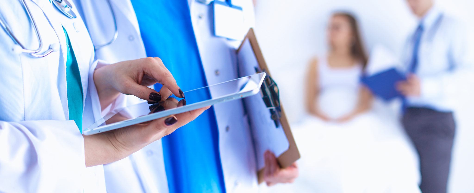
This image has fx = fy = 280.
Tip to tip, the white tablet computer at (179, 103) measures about 21 centimeters.
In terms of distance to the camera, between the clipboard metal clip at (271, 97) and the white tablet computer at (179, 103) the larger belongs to the clipboard metal clip.
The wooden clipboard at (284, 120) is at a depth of 40 centimeters.
